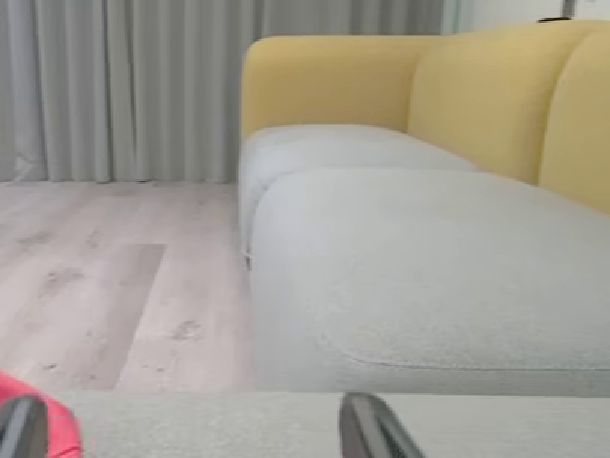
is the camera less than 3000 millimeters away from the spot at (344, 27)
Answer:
No.
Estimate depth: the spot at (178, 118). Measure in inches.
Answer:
150.1 inches.
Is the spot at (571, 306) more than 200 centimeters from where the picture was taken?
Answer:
No.
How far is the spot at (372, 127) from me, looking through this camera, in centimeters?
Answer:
272.2 centimeters.
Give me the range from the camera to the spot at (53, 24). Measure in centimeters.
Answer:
366.8 centimeters.
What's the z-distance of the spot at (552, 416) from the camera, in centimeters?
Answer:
45.2 centimeters.
